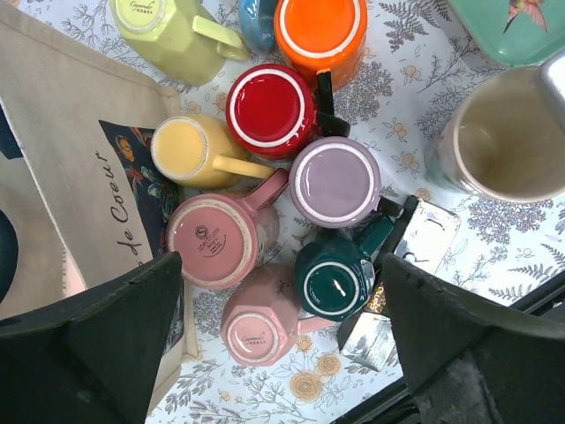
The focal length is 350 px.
1. Is this statement false or true: the beige mug located at (195, 152) is not to the right of the orange mug located at (320, 34)?
True.
2. Sweeping the orange mug located at (320, 34) away from the beige mug located at (195, 152) means moving it which way in the image, left or right?
Right.
3. Along the camera's left-right direction, which way would the light pink mug located at (222, 233) have to move to get farther from the teal mug located at (334, 273): right or left?
Left.
4. After turning the image a quarter turn counterclockwise, would the light pink mug located at (222, 233) sit below or above the teal mug located at (334, 273)?
Below.
